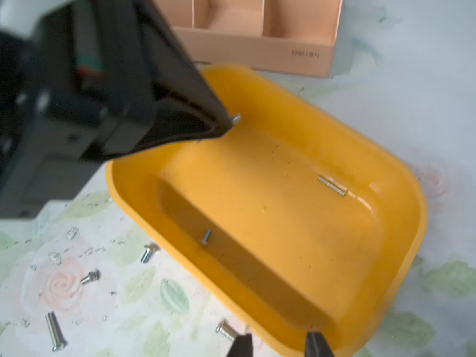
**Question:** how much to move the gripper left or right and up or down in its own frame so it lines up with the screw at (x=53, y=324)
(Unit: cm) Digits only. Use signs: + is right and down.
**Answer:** [-19.6, 11.8]

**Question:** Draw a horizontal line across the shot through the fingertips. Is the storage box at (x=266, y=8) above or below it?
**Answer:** Above

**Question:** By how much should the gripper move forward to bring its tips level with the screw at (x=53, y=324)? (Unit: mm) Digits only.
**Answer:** 101

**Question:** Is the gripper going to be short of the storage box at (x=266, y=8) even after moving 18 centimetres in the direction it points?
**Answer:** Yes

